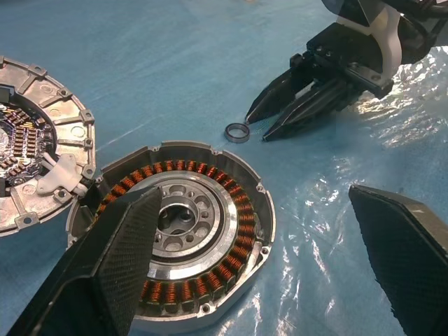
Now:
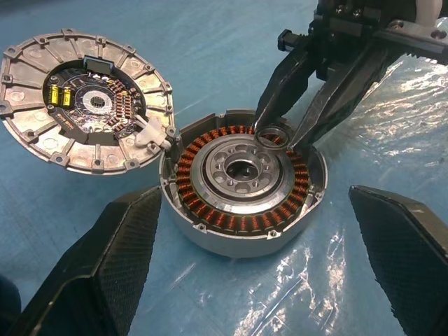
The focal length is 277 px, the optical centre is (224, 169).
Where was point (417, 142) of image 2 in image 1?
[376, 170]
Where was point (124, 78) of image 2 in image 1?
[29, 107]
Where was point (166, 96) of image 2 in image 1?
[87, 127]
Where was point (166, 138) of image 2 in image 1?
[81, 181]
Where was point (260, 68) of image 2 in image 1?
[212, 88]
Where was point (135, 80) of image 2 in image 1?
[44, 109]
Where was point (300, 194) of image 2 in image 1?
[244, 247]
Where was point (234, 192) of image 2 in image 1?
[162, 251]
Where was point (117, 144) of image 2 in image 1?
[9, 194]
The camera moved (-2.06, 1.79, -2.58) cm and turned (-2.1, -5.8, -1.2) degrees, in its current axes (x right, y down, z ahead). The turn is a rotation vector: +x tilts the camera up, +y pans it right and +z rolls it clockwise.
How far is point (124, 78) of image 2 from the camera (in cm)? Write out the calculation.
In image 1: (29, 107)
Lens distortion: small
Corrected for the turn = (29, 107) rotated by (2.1, 5.8, 1.2) degrees = (68, 97)
Shift in x = 68 − 124 = -56 px
Pixels from centre = 68 − 224 = -156 px
Depth = (focal length × move right − pixels from centre × move ahead) / shift = (277 × (-2.06) − (-156) × (-2.58)) / (-56) = (-570.62 − 402.48) / (-56) = -973.1 / (-56) = 17.4 cm
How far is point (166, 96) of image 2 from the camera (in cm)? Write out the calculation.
In image 1: (87, 127)
Lens distortion: small
Corrected for the turn = (87, 127) rotated by (2.1, 5.8, 1.2) degrees = (121, 116)
Shift in x = 121 − 166 = -45 px
Pixels from centre = 121 − 224 = -103 px
Depth = (focal length × move right − pixels from centre × move ahead) / shift = (277 × (-2.06) − (-103) × (-2.58)) / (-45) = (-570.62 − 265.74) / (-45) = -836.36 / (-45) = 18.6 cm
